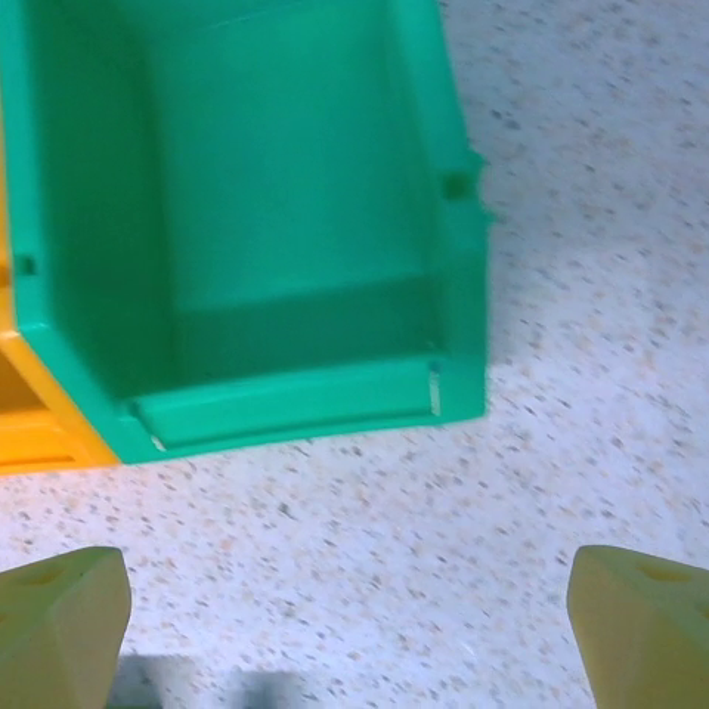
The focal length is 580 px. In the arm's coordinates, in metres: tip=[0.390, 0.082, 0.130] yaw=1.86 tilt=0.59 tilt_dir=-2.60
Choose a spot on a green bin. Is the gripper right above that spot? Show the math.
Green bin: pixel (250, 220)
Where the gripper would land: (401, 492)
Error right in the picture ≈ -0.055 m
Error up in the picture ≈ 0.103 m
Picture right, in the arm's axes = (cos(yaw), sin(yaw)) = (cos(1.86), sin(1.86)) = (-0.285, 0.958)
Picture up, in the arm's axes = (-sin(yaw), cos(yaw)) = (-0.958, -0.285)
Move = error right * picture right + error up * picture up = -0.055 * (-0.285, 0.958) + 0.103 * (-0.958, -0.285) = (-0.083, -0.082) m
Goal = tip + move = (0.390, 0.082) + (-0.083, -0.082) = (0.307, 0.000) m
Distance to move = sqrt((-0.083)^2 + (-0.082)^2) = 0.117 m
Lined up (within 0.02 m)? 0.117 >= 0.02, so no
